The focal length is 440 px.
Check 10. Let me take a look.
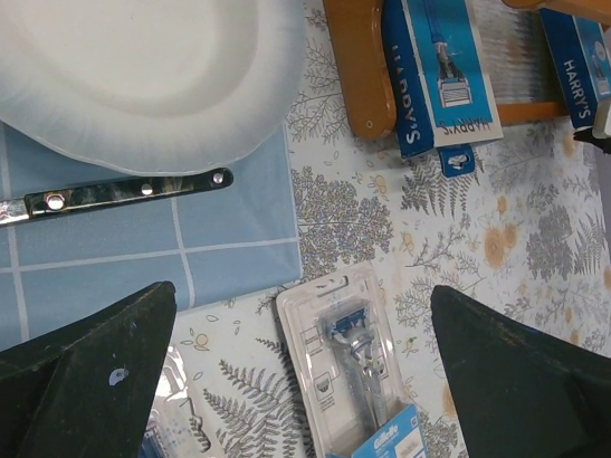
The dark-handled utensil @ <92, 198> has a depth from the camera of 8.8 in.
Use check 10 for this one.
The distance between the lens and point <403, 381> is 14.8 in.
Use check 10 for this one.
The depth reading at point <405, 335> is 15.0 in.
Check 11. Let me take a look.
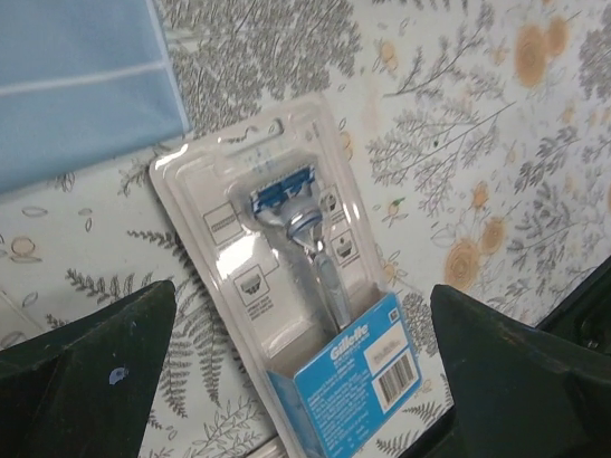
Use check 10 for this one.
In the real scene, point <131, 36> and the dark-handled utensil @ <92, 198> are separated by 3.7 in, point to point.
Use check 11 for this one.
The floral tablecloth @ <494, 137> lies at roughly 12.8 in from the camera.
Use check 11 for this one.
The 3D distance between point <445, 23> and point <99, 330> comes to 10.9 in.
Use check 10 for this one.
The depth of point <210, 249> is 10.5 in.
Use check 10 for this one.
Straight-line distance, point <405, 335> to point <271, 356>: 5.5 in.
